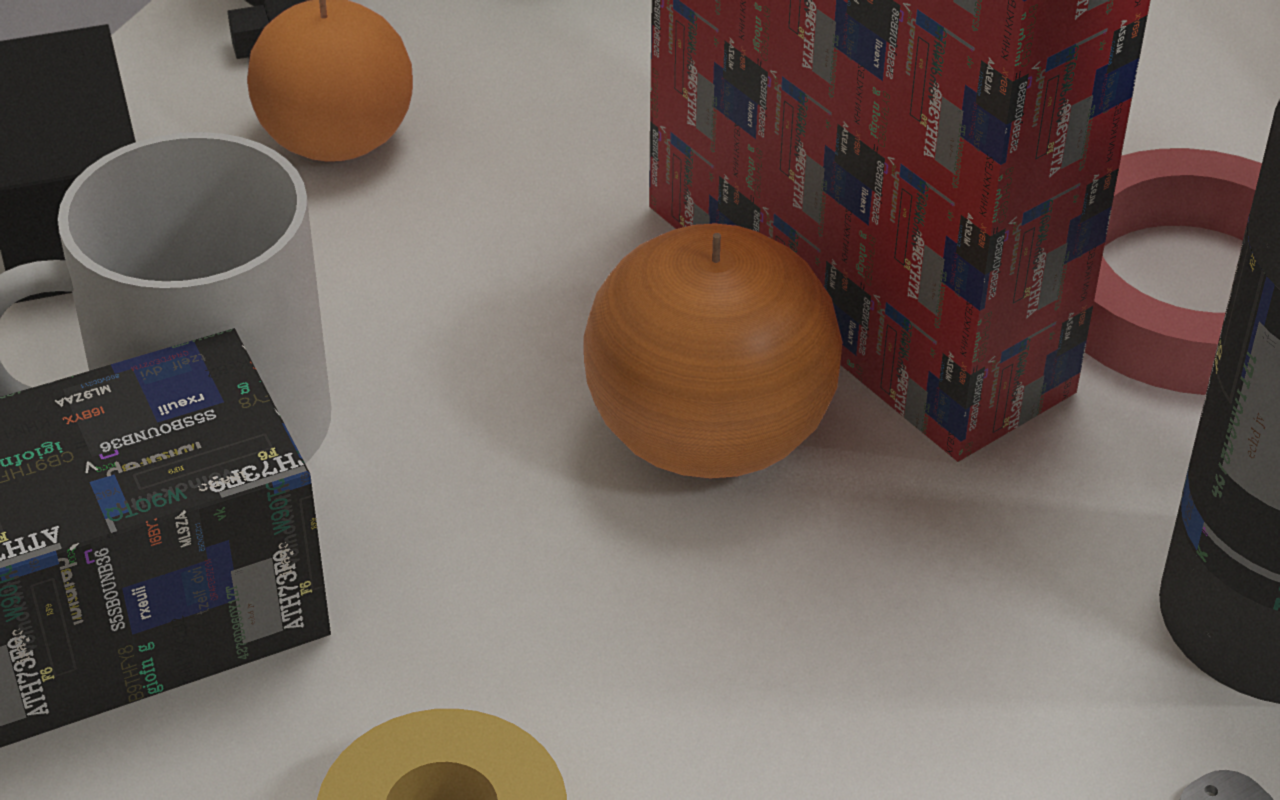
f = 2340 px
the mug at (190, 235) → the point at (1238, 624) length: 36.2 cm
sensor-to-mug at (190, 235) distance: 78.7 cm
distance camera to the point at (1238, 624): 69.8 cm
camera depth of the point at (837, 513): 76.8 cm
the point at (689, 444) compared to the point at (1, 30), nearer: The point at (689, 444)
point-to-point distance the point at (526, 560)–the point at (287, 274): 11.9 cm
